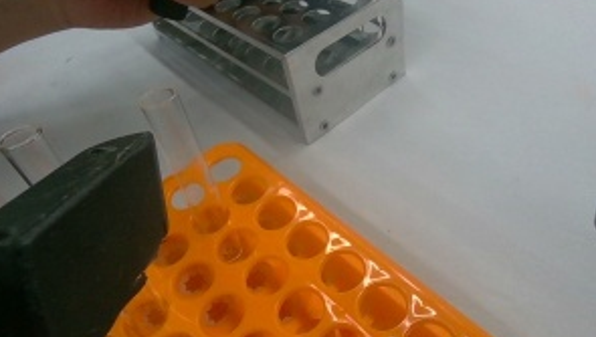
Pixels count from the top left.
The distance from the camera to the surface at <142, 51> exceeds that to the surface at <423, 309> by 27.9 centimeters.
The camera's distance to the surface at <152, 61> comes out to 42.4 centimeters.
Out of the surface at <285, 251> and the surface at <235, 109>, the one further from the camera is the surface at <235, 109>.
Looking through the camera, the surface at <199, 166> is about 19.8 centimeters away.
